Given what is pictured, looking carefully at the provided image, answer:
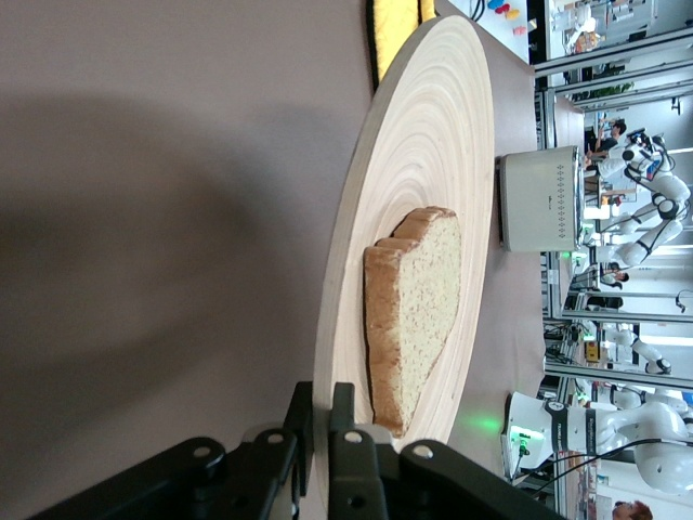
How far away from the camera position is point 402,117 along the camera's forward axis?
20.4cm

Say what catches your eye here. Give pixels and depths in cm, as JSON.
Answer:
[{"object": "toast", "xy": [417, 313], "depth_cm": 24.5}, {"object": "plate", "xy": [422, 141], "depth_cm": 24.1}]

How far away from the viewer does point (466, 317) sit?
14.66 inches

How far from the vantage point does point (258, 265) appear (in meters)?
0.347

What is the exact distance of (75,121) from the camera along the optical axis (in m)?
0.228

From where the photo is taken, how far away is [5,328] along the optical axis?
20.2 cm

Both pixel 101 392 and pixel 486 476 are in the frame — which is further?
pixel 101 392

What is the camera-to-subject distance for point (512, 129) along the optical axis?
1.214 m

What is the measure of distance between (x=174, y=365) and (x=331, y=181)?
0.240 m

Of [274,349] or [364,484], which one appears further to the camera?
[274,349]

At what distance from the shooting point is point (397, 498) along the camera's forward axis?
0.109 meters

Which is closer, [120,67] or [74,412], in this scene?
[74,412]

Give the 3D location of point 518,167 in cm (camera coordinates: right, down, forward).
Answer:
(40.5, -23.5, 100.8)

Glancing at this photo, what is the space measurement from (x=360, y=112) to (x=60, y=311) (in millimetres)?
371

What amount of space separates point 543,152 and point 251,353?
35.78 inches

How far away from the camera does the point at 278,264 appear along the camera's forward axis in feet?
1.205

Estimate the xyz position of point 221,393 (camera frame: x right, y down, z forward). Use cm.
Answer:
(-9.6, 9.6, 31.3)

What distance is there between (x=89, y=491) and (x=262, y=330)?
0.255m
